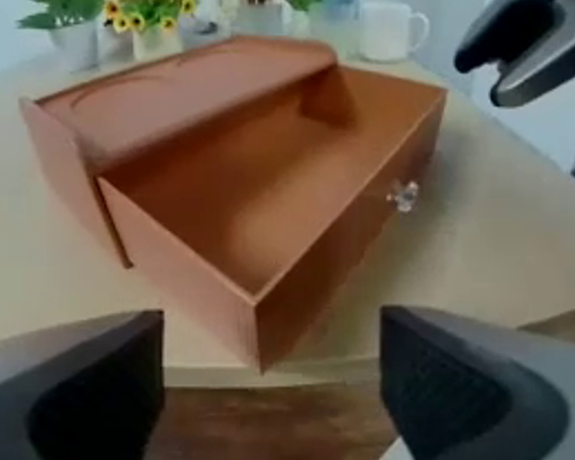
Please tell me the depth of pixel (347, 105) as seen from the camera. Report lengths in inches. about 12.2in
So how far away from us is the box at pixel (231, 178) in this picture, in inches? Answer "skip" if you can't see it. about 10.3in
